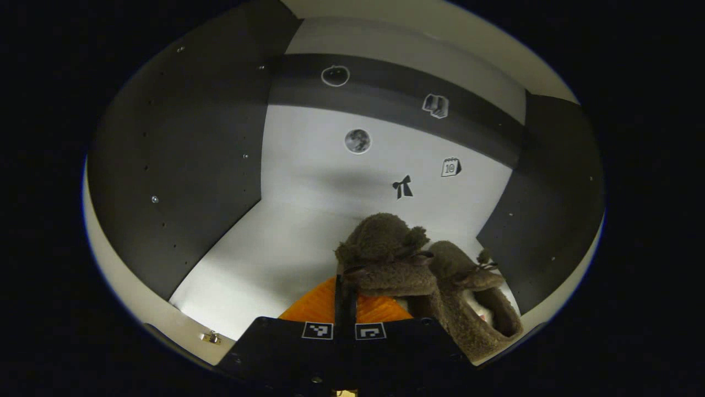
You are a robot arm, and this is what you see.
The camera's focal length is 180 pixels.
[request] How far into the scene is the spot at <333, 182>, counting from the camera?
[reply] 325 millimetres.
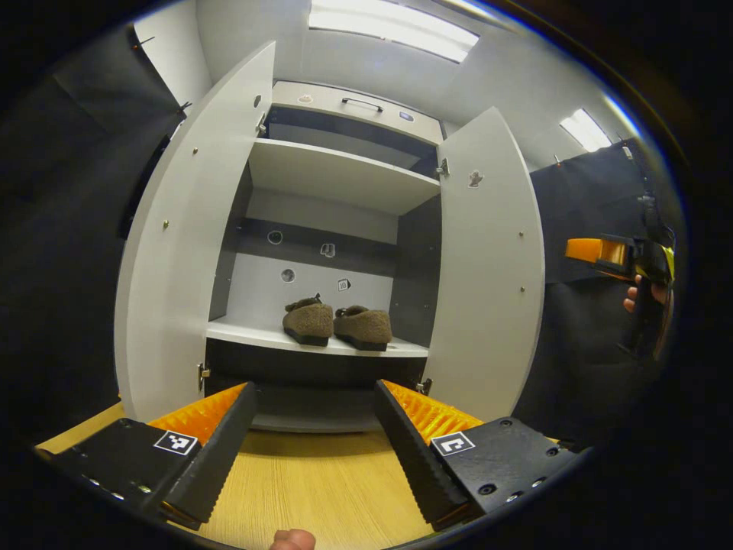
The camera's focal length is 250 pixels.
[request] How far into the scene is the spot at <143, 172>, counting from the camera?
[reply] 662 millimetres.
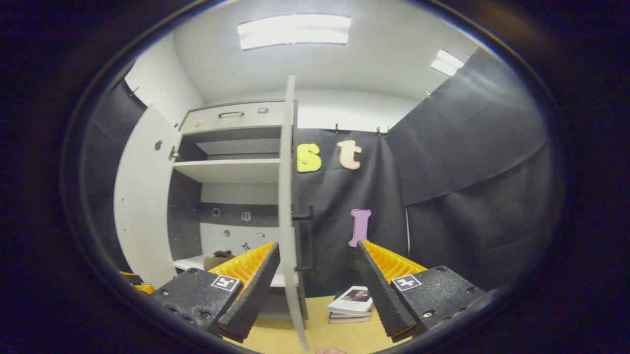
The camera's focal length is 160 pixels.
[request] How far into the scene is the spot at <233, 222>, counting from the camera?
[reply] 642 millimetres.
